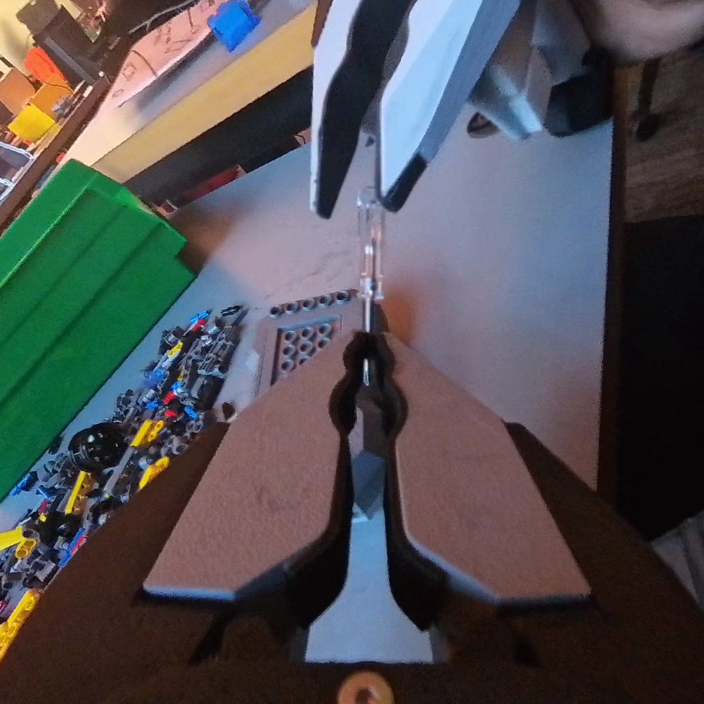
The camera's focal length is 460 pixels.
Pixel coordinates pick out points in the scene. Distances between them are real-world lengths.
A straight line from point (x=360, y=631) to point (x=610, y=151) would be 8.9 in long.
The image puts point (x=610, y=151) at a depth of 8.2 in.
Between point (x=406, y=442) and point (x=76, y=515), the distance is 12.3 in.
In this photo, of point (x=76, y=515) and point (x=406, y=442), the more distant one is point (x=76, y=515).
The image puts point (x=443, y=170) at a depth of 11.0 in.
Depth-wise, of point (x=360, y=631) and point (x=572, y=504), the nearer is point (x=572, y=504).
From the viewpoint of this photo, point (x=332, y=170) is 6.1 in away.
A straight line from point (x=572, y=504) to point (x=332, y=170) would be 4.9 in long.
